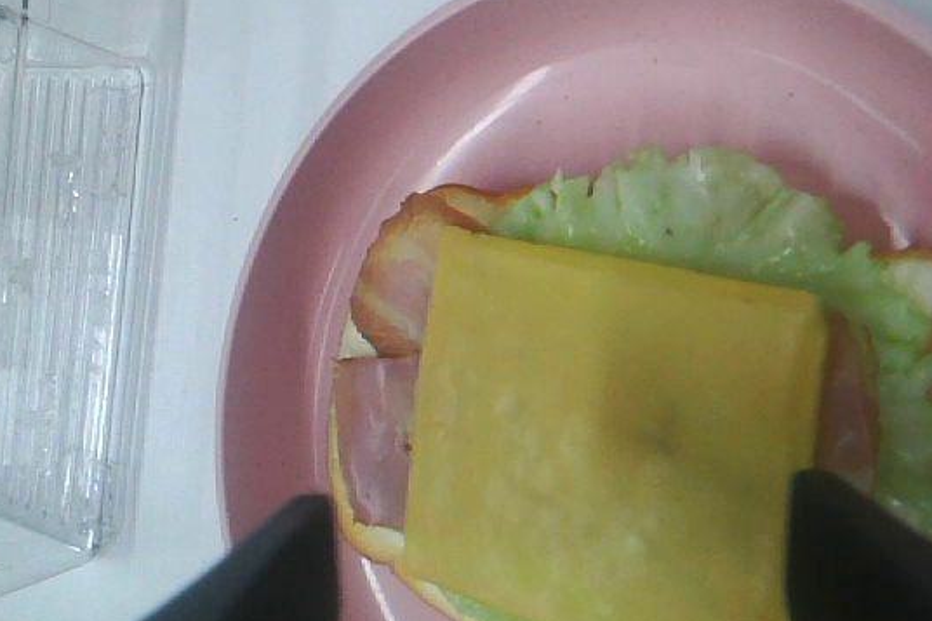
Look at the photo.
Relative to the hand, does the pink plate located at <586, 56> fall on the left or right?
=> Right
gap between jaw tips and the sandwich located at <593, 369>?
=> Roughly 5.0 cm
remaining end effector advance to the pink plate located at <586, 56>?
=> Roughly 10.2 cm
